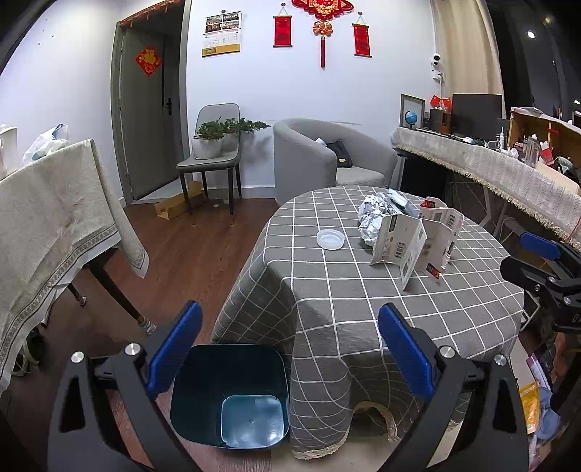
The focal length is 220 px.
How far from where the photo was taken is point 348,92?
4.637 feet

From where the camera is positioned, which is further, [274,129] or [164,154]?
[164,154]

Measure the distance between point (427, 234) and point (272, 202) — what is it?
5.282 feet

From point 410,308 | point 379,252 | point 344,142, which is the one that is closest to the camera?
point 410,308

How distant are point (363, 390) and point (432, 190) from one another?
1811 mm

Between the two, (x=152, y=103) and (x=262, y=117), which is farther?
(x=152, y=103)

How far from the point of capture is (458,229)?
239 mm

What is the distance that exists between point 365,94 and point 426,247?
1.705 m

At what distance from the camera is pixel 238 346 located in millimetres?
415

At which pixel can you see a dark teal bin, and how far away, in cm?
(232, 395), 52.9 cm

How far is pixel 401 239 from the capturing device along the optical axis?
251 millimetres

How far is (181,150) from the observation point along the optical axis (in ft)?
8.232

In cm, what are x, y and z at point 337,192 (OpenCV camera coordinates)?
(11.5, -11.2, 50.3)

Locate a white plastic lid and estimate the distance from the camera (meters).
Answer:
(329, 239), 0.322 meters

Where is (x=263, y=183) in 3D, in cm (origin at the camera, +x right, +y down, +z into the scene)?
(-20.7, -47.7, 181.9)

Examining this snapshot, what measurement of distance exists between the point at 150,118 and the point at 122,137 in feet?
1.460

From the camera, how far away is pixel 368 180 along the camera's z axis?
3.957ft

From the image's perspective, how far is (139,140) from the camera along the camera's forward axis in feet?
5.996

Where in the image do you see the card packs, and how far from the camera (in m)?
(406, 243), 0.249 m

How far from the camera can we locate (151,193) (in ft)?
6.938
